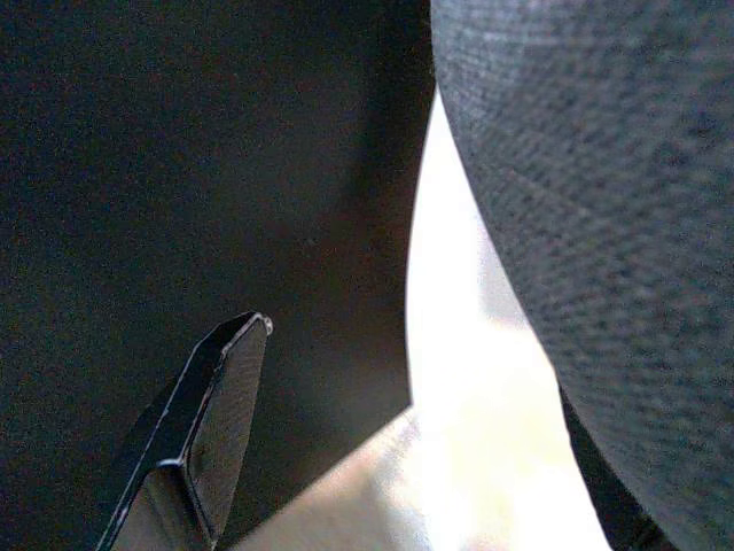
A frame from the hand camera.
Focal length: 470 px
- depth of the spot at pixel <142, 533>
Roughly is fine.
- Approximately 0.06 meters.
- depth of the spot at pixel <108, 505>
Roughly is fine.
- Approximately 0.06 meters.
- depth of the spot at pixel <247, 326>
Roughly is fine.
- Approximately 0.10 meters.
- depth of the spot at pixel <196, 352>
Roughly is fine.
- Approximately 0.09 meters.
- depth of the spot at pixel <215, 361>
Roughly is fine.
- Approximately 0.08 meters.
